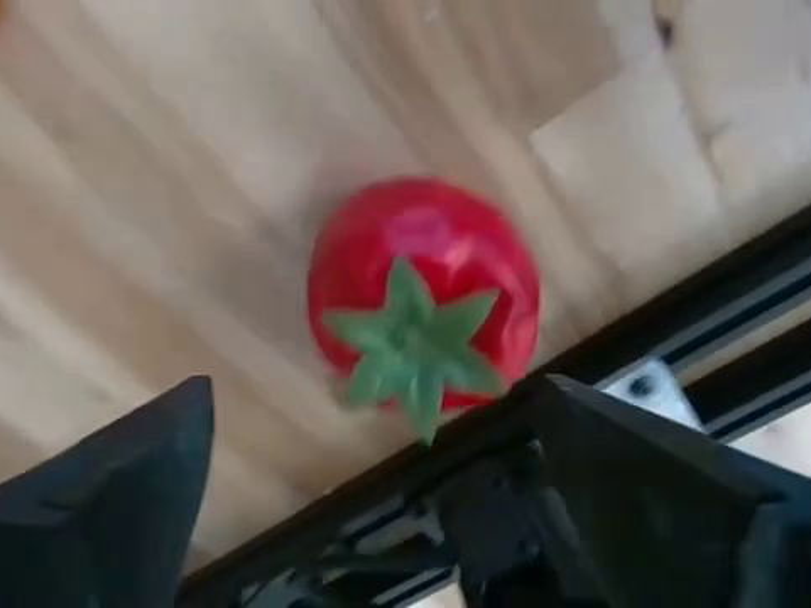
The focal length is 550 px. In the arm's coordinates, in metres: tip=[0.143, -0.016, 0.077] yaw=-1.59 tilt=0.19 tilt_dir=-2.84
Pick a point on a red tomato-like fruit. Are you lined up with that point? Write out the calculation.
Red tomato-like fruit: pixel (423, 304)
Where the gripper would land: (368, 313)
Offset right in the image ≈ 0.014 m
Offset up in the image ≈ 0.002 m
Image right, in the arm's axes = (cos(yaw), sin(yaw)) = (cos(-1.59), sin(-1.59)) = (-0.019, -1.000)
Image up, in the arm's axes = (-sin(yaw), cos(yaw)) = (1.000, -0.019)
Move = offset right × image right + offset up × image up = 0.014 × (-0.019, -1.000) + 0.002 × (1.000, -0.019) = (0.002, -0.014) m
Target = tip + move = (0.143, -0.016) + (0.002, -0.014) = (0.145, -0.030) m
Length of the move = √(0.002² + (-0.014)²) = 0.014 m
Lined up (within 0.02 m)? 0.014 < 0.02, so yes
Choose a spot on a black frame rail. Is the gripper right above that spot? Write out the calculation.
Black frame rail: pixel (695, 321)
Where the gripper would land: (368, 313)
Offset right in the image ≈ 0.127 m
Offset up in the image ≈ -0.036 m
Image right, in the arm's axes = (cos(yaw), sin(yaw)) = (cos(-1.59), sin(-1.59)) = (-0.019, -1.000)
Image up, in the arm's axes = (-sin(yaw), cos(yaw)) = (1.000, -0.019)
Move = offset right × image right + offset up × image up = 0.127 × (-0.019, -1.000) + (-0.036) × (1.000, -0.019) = (-0.038, -0.126) m
Target = tip + move = (0.143, -0.016) + (-0.038, -0.126) = (0.105, -0.142) m
Length of the move = √((-0.038)² + (-0.126)²) = 0.132 m
Lined up (within 0.02 m)? 0.132 ≥ 0.02, so no
